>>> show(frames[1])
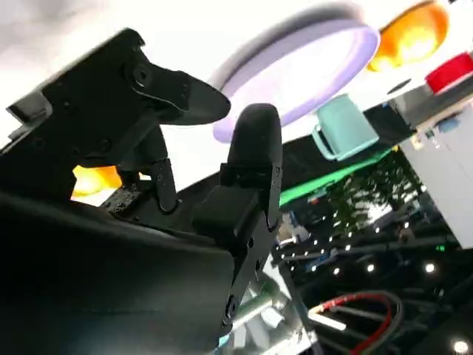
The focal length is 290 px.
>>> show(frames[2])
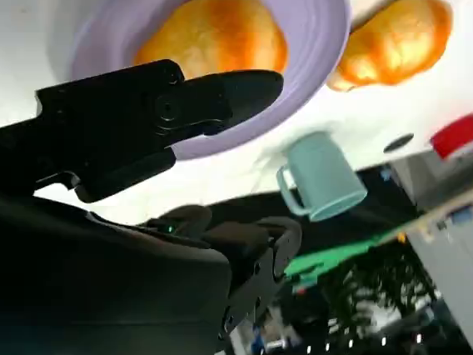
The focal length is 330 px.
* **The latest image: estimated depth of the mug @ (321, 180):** 0.40 m.
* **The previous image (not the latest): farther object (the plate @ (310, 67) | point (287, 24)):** The plate @ (310, 67).
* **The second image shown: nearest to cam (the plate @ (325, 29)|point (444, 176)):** The plate @ (325, 29).
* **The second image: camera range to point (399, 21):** 0.25 m.
